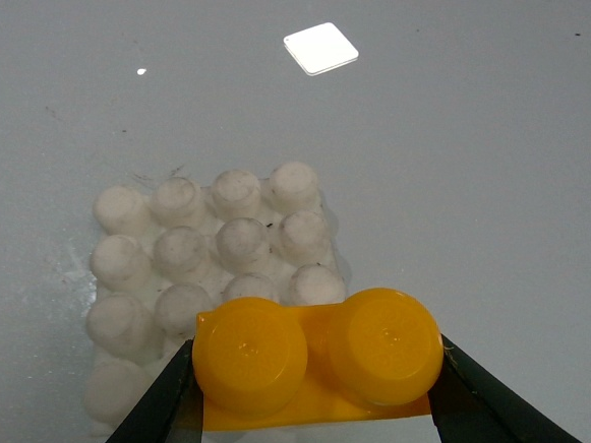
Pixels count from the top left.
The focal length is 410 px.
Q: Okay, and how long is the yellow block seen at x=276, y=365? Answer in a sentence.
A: The length of the yellow block seen at x=276, y=365 is about 52 mm.
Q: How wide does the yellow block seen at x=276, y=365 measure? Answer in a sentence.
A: The real width of the yellow block seen at x=276, y=365 is roughly 26 mm.
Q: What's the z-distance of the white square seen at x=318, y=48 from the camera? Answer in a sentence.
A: The white square seen at x=318, y=48 lies at roughly 316 mm from the camera.
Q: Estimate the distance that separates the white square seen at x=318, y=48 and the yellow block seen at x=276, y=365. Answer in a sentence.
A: The straight-line distance between the white square seen at x=318, y=48 and the yellow block seen at x=276, y=365 is 298 mm.
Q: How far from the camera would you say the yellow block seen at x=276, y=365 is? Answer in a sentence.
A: The z-distance from the camera to the yellow block seen at x=276, y=365 is 83 mm.
